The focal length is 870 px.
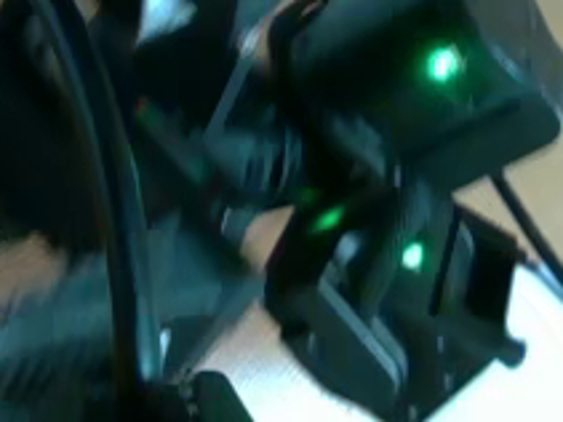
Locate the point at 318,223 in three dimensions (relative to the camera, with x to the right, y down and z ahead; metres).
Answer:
(0.011, 0.003, 0.287)

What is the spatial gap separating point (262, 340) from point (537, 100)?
1.947 feet

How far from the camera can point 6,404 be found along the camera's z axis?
183mm

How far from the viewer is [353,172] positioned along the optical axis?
10.46 inches

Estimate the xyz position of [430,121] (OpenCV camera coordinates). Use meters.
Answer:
(0.041, -0.026, 0.252)

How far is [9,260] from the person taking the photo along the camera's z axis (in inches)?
23.55

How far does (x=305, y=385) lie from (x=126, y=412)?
0.778 meters

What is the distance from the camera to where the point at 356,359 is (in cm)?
29.2

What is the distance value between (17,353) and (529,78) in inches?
6.07

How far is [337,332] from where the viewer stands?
0.286 meters

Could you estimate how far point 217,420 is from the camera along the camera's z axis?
82 millimetres

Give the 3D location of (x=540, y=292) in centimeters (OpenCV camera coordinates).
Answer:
(9.0, 2.8, 33.2)

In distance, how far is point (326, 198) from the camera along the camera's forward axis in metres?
0.280

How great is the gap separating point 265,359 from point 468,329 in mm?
522

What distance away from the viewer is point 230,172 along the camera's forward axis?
243 mm

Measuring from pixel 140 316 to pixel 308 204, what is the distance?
0.184 meters

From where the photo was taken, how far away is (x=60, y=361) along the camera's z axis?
176 mm
